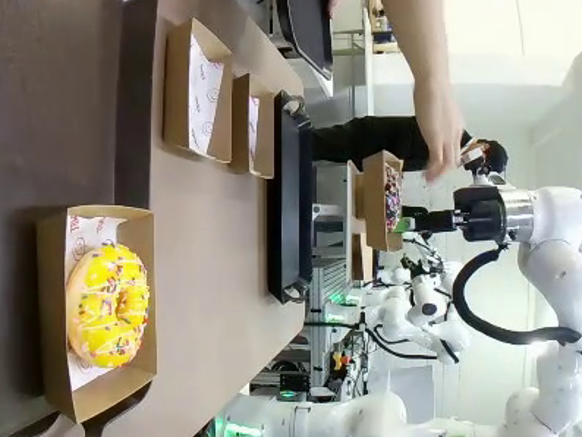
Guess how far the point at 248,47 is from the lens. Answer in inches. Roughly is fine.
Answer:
About 34 inches.
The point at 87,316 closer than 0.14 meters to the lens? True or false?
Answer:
false
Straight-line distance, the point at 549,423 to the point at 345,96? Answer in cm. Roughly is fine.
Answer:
354 centimeters
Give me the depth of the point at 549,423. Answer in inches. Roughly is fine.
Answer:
I'd estimate 32 inches.
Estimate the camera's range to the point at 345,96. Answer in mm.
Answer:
It's about 4102 millimeters away.
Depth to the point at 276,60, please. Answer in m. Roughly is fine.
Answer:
Around 1.03 meters.
